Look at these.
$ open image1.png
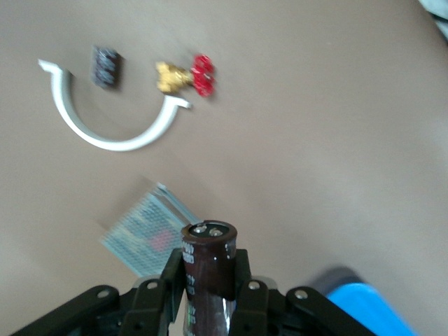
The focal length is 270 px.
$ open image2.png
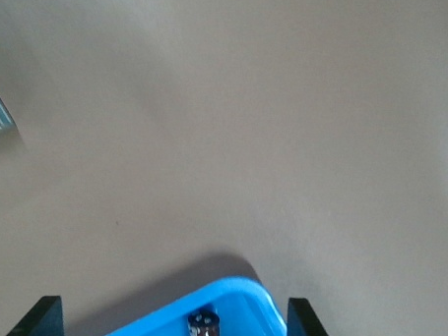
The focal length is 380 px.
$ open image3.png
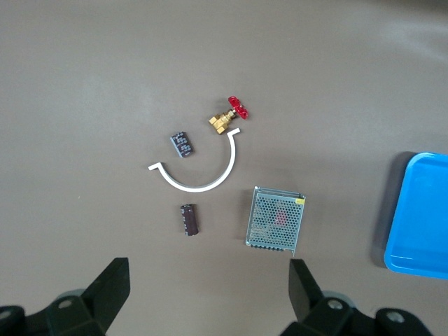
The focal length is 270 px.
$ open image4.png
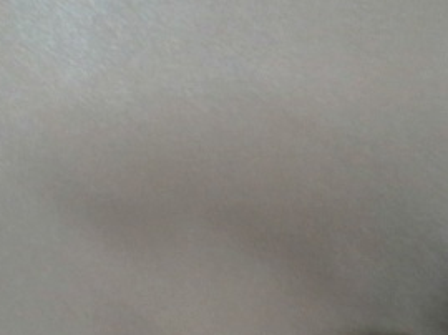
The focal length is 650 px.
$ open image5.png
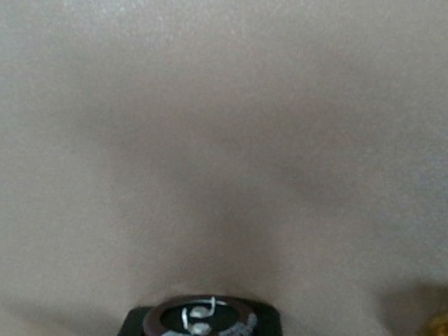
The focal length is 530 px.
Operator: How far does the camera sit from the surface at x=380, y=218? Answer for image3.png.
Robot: 59.6 cm
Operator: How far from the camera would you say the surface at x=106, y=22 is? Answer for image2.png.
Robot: 31.6 cm
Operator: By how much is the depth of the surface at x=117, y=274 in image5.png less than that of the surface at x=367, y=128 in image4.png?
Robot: 2.9 cm
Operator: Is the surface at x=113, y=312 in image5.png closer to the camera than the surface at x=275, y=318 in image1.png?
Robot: no
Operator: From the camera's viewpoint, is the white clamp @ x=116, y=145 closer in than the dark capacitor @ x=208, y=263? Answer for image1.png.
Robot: no
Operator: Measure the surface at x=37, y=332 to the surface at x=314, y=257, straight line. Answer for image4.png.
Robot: 8.7 cm
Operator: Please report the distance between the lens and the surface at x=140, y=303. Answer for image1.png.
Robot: 10.2 cm
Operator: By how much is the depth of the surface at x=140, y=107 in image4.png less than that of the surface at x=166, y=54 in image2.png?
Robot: 13.9 cm
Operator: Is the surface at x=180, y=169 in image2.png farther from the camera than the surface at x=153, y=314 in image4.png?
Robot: yes
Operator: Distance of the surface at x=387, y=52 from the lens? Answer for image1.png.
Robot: 36.1 cm
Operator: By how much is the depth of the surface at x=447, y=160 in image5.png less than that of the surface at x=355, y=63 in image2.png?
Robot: 19.8 cm
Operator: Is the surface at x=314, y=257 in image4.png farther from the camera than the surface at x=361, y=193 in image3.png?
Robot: no
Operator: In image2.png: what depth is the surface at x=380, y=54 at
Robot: 34.2 cm
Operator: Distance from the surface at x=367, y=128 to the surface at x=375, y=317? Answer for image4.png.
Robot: 5.6 cm
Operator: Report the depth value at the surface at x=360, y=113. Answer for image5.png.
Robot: 14.1 cm
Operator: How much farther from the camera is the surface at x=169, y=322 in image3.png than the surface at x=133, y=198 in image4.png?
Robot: 43.0 cm
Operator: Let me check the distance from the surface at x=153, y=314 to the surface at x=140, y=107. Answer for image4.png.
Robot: 6.1 cm
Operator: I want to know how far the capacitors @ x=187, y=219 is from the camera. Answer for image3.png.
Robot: 56.3 cm
